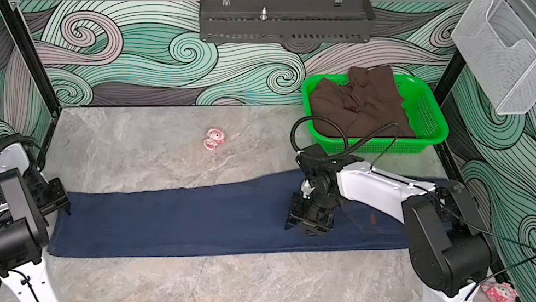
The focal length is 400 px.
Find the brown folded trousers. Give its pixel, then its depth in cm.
(364, 106), 115.7 cm
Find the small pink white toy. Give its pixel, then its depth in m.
(214, 136), 1.134 m
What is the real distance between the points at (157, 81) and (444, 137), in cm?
83.6
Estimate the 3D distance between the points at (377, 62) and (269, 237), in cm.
62.0
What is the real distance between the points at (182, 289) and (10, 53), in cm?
74.9
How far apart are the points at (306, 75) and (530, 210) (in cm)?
65.2
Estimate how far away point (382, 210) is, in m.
0.64
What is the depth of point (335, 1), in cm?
98.2
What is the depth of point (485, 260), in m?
0.53
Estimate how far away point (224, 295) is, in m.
0.87
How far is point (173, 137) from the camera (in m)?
1.18
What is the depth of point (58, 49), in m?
1.14
